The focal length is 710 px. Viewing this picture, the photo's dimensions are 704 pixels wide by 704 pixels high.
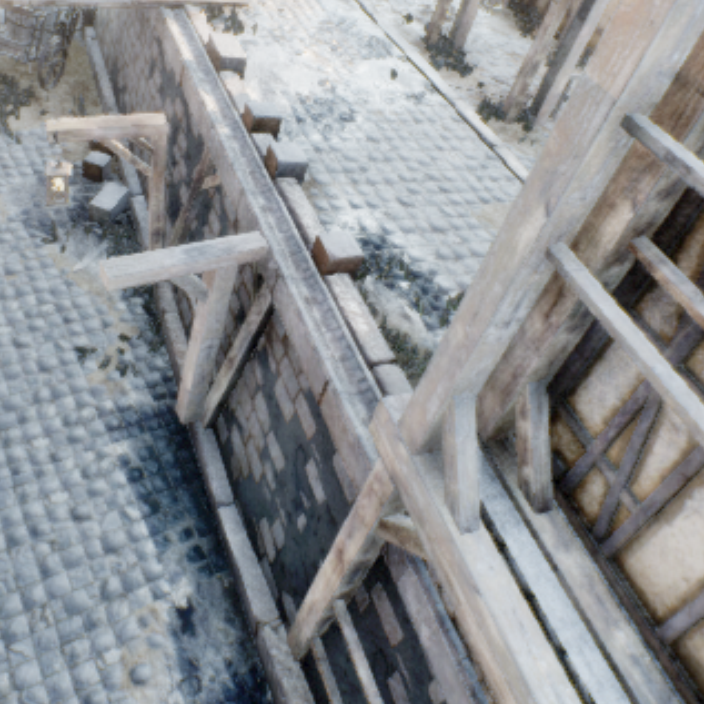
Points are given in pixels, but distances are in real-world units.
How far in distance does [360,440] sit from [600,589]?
215 centimetres

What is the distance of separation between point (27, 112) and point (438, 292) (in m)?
10.2

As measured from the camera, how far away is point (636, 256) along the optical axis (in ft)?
13.5

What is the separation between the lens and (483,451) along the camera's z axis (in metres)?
5.46

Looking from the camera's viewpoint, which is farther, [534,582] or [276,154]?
[276,154]

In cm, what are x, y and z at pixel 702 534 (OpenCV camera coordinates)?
(193, 95, 444)

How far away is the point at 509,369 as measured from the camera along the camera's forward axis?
199 inches

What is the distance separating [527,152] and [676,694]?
804cm

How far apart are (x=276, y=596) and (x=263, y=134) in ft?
18.0

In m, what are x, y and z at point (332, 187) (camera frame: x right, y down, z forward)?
(-0.27, -2.13, 8.87)

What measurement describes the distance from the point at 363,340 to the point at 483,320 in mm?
2853

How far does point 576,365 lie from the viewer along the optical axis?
4.99m

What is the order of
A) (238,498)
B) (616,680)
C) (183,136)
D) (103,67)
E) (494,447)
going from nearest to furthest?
1. (616,680)
2. (494,447)
3. (238,498)
4. (183,136)
5. (103,67)

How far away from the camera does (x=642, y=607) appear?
4.92 meters

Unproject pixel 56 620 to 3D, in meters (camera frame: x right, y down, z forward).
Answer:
(-3.11, 2.72, 7.81)

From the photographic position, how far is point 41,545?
27.2 ft

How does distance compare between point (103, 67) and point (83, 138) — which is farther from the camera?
point (103, 67)

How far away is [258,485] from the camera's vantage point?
27.9ft

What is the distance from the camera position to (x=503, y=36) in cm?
1418

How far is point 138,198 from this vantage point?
39.7 ft

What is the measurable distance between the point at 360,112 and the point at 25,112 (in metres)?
7.58

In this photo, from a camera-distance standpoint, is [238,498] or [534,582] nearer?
[534,582]

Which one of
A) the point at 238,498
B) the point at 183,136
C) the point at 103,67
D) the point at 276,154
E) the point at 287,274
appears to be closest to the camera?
the point at 287,274
